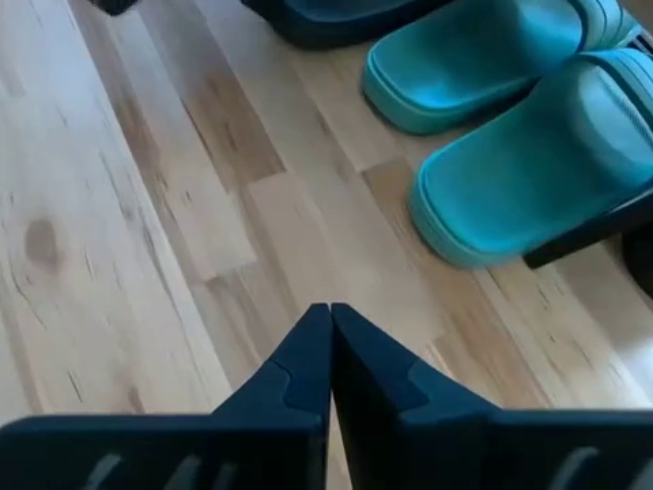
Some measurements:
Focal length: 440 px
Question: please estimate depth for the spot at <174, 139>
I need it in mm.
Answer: roughly 281 millimetres

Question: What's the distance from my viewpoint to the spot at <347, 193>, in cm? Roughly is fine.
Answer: roughly 29 centimetres

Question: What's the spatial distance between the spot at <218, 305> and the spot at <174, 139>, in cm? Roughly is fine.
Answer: roughly 12 centimetres

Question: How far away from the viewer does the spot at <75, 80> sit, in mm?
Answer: roughly 284 millimetres

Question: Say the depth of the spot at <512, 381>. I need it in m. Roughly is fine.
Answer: roughly 0.26 metres

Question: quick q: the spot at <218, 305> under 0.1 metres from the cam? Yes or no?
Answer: no

